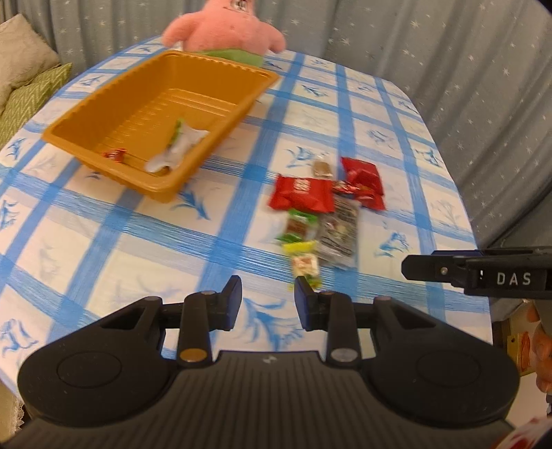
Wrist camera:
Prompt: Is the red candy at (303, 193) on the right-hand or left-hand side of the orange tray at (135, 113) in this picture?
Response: right

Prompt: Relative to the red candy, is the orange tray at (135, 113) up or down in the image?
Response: up

